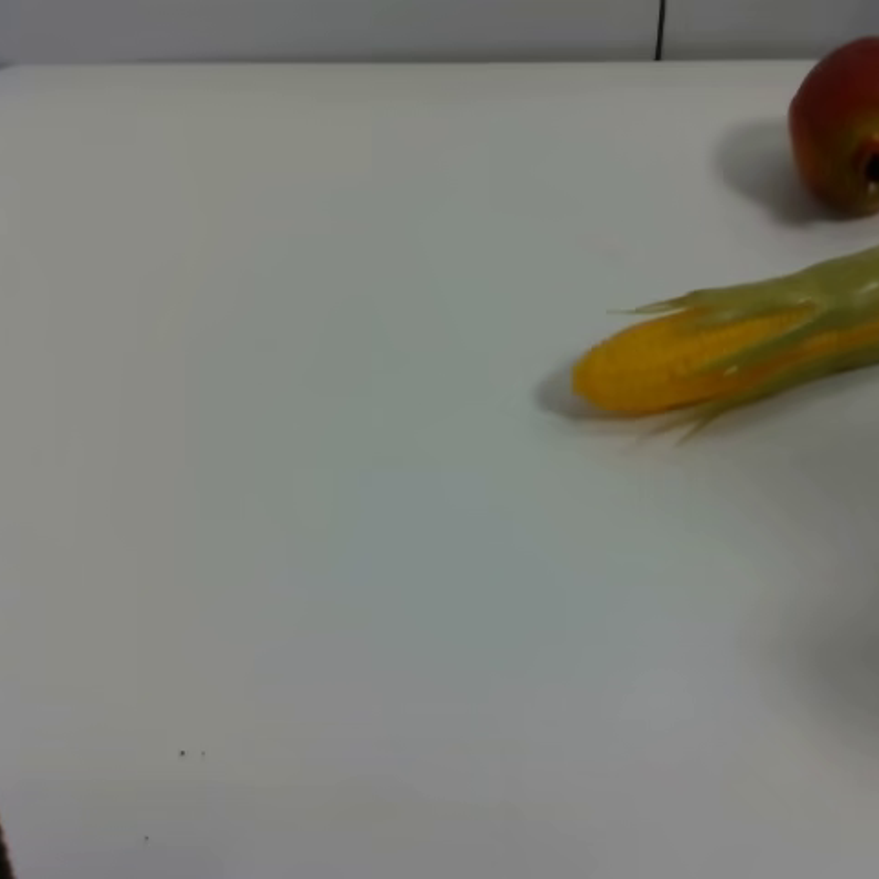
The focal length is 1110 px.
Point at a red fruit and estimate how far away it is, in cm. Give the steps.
Position in the image: (868, 114)
Edges: (868, 39), (868, 213)
Apparent size = 213 - 39 = 174 px
Actual size ≈ 7.3 cm
Distance = focal length · actual size / apparent size = 1110 · 7.3 / 174 = 46.6 cm
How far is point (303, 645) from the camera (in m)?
0.375
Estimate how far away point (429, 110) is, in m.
0.582
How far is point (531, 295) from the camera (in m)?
0.488
